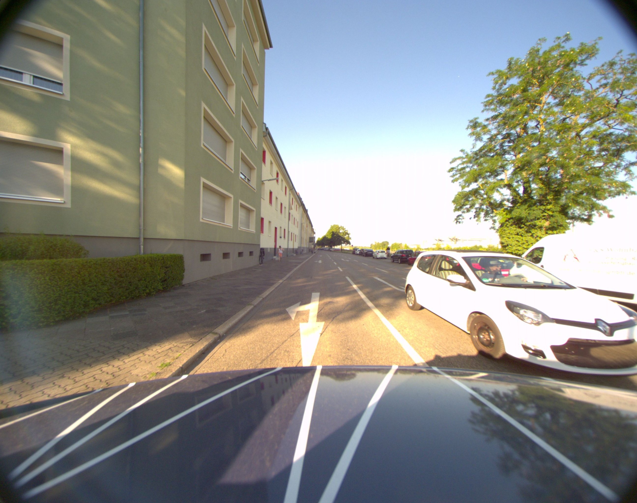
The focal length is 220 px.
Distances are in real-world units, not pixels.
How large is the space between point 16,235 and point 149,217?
2.75 meters

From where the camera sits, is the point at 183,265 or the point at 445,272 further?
the point at 183,265

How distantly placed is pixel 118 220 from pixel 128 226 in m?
0.29

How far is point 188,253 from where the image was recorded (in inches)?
320

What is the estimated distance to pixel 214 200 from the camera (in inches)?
414

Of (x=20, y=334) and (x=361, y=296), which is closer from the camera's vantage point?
(x=20, y=334)

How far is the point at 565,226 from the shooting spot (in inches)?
608

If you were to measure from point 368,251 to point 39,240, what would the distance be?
42890mm

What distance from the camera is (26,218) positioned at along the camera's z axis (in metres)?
5.68

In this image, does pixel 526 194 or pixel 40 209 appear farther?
pixel 526 194

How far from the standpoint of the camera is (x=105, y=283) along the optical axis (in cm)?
472

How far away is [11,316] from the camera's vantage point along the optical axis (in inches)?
133

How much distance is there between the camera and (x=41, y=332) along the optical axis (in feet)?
12.0

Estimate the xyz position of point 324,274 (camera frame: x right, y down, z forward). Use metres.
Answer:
(0.26, 1.23, 13.75)

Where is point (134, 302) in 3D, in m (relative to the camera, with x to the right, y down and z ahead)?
(-4.82, 1.27, 5.81)

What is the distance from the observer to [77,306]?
4135 mm

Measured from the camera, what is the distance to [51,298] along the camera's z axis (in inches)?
149

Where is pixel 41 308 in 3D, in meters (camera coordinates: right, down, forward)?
(-4.59, 0.90, 3.68)

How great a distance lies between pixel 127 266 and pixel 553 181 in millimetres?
23833

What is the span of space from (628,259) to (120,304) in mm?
13313

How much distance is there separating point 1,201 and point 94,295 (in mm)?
4377

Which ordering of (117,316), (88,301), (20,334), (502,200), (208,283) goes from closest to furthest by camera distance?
(20,334) → (88,301) → (117,316) → (208,283) → (502,200)

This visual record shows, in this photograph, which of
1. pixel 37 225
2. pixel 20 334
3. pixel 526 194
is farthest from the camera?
pixel 526 194
